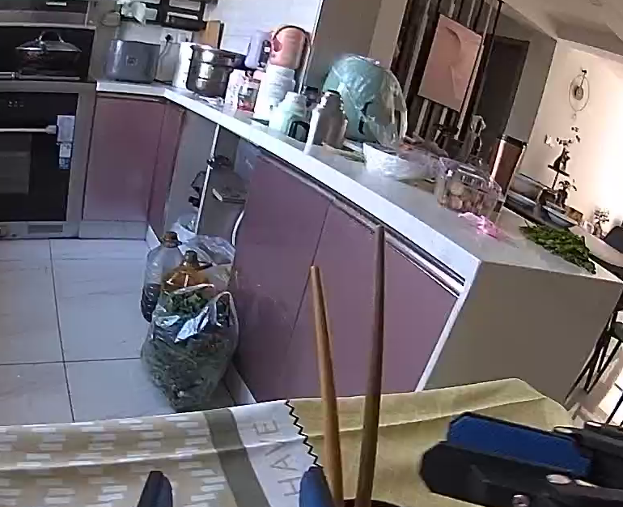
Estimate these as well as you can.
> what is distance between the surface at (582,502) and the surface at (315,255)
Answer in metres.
1.01
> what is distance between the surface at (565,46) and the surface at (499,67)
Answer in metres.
0.81
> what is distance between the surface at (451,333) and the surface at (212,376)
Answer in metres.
0.84
